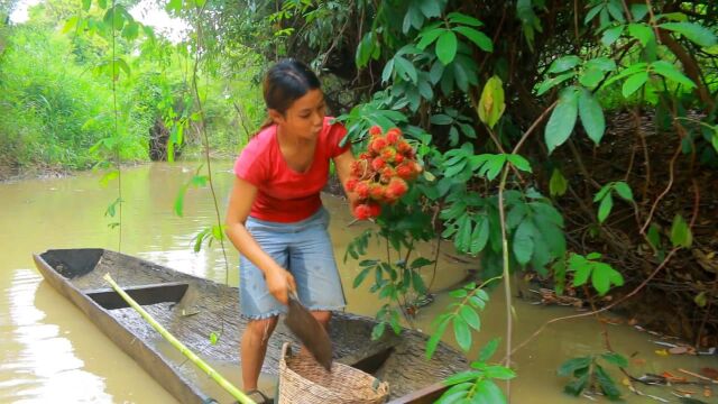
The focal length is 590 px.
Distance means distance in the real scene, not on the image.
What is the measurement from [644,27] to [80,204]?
7955 millimetres

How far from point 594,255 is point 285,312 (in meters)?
1.09

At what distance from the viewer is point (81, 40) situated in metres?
11.3

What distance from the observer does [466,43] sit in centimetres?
214

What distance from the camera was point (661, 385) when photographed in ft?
8.48

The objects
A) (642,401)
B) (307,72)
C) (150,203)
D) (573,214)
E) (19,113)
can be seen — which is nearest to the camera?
(307,72)

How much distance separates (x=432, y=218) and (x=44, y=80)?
11424 mm

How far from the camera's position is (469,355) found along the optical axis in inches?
117

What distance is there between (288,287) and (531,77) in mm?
1654

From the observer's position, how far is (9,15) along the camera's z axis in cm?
978

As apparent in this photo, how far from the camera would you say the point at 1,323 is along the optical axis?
3.54 metres

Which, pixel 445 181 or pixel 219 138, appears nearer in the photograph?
pixel 445 181

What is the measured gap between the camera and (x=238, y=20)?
223 inches

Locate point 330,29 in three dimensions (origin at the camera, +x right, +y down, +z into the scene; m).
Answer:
(-0.19, -1.16, 3.99)

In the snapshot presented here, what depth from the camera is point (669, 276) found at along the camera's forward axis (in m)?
2.93

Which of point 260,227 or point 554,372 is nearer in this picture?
point 260,227

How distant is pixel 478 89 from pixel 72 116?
11410mm

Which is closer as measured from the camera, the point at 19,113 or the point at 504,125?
the point at 504,125

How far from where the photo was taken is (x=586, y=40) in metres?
2.80

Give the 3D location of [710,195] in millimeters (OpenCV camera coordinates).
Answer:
(1669, -29, 2805)

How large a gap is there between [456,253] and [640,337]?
187 centimetres

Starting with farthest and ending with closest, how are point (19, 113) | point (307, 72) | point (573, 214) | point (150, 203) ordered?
point (19, 113) → point (150, 203) → point (573, 214) → point (307, 72)

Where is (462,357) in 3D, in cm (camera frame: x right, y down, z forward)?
(39, 58, 220)
